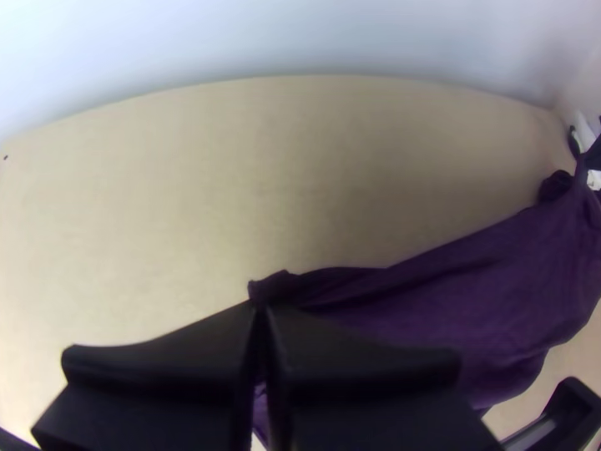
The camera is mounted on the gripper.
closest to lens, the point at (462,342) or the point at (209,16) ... point at (462,342)
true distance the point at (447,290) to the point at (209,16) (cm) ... 38.5
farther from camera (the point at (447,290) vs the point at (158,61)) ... point at (158,61)
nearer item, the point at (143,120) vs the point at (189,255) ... point at (189,255)
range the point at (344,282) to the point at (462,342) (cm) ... 11.8
